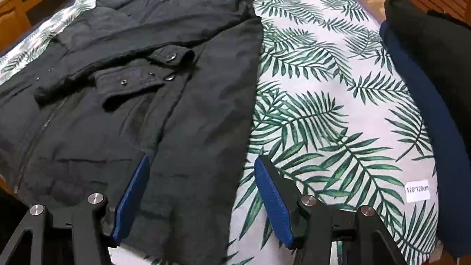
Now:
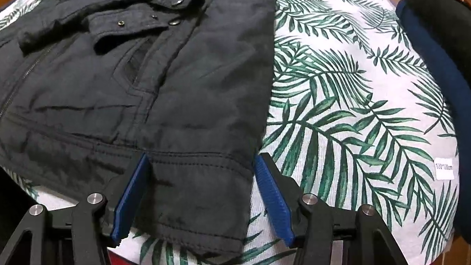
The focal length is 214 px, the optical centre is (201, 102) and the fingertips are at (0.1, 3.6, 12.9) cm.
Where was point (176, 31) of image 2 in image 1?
[171, 88]
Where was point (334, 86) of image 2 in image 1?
[304, 131]
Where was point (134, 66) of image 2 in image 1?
[136, 127]
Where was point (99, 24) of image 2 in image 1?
[104, 84]
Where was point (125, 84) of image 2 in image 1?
[130, 141]
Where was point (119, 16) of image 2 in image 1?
[121, 75]
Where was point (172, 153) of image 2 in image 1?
[167, 197]
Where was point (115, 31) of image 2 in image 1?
[119, 91]
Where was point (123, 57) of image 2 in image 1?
[127, 117]
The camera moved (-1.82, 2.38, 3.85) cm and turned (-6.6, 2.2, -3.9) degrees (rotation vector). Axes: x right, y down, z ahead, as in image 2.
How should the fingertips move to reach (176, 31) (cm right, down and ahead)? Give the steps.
Same point in image 1: (171, 88)
Lens distortion: too large to triangulate
Depth ≈ 20.7 cm
Right of the camera ≈ -2.5 cm
Down from the camera ≈ -7.1 cm
Offset = (right, down, depth) - fingertips = (-2.5, -7.1, 20.7) - (0.1, 3.6, 12.9) = (-2.6, -10.7, 7.8) cm
Between the fingers? no
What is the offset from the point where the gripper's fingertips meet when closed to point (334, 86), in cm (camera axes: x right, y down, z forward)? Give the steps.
Same point in image 1: (304, 131)
Lens distortion: too large to triangulate
Depth ≈ 14.8 cm
Right of the camera ≈ 10.7 cm
Down from the camera ≈ -1.3 cm
Offset = (right, down, depth) - fingertips = (10.7, -1.3, 14.8) - (0.1, 3.6, 12.9) = (10.6, -4.9, 1.9) cm
Between the fingers? no
